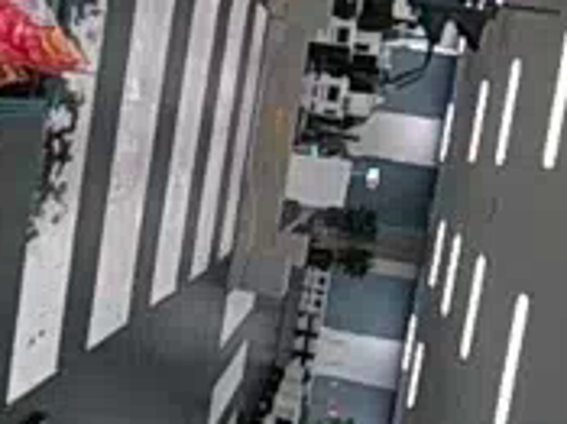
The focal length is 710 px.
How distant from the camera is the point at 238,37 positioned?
5.305 meters

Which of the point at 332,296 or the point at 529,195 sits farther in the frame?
the point at 332,296

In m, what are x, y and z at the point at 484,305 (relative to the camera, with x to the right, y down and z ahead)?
(2.242, 1.052, 8.121)

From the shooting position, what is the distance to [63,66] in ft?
1.538

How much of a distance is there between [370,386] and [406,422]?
2.711 m

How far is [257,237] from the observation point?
7287mm

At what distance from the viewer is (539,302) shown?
5954 mm

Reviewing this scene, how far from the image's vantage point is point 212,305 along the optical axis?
6.231 m

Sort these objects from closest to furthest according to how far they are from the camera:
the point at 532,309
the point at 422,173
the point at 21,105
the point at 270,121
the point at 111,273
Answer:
the point at 21,105 → the point at 111,273 → the point at 532,309 → the point at 270,121 → the point at 422,173

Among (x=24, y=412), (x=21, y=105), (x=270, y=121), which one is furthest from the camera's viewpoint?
(x=270, y=121)

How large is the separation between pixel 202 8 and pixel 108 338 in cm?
203.3

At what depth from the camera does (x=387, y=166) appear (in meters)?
15.348

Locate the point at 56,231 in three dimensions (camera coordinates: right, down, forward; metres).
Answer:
(-0.894, 0.076, 2.717)

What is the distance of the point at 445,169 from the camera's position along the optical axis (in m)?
13.933

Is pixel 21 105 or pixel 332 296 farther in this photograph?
pixel 332 296

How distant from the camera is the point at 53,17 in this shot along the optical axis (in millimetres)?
474

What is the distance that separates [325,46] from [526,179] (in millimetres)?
3345

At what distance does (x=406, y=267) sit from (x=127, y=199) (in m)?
12.518

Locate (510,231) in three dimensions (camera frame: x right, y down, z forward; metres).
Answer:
(2.344, 0.195, 7.497)

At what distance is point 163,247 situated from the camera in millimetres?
4283

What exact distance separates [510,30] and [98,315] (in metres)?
7.562

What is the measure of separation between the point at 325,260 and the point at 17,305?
43.433 ft

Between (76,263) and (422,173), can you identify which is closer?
(76,263)
